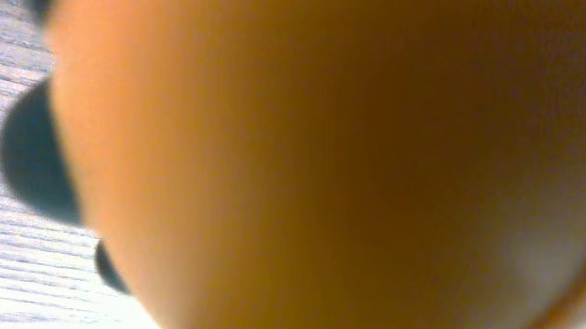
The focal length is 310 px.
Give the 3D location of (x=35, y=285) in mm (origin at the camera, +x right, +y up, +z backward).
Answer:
(-97, -46, -114)

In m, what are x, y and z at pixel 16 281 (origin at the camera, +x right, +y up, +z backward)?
(-0.103, -0.043, -0.112)

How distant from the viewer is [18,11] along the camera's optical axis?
0.217 feet

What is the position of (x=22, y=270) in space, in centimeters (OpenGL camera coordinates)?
(-9.8, -3.8, -10.9)

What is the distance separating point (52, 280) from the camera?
0.11 metres

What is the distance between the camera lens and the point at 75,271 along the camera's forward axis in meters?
0.11

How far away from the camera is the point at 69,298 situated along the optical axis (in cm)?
11.9

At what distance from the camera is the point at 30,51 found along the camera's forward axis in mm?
70

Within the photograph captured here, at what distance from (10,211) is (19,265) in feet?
0.09

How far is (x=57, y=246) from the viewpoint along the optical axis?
0.10 m

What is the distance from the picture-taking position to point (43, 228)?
9.8 centimetres

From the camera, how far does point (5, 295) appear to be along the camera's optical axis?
0.381 ft

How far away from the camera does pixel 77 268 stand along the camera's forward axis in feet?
0.36
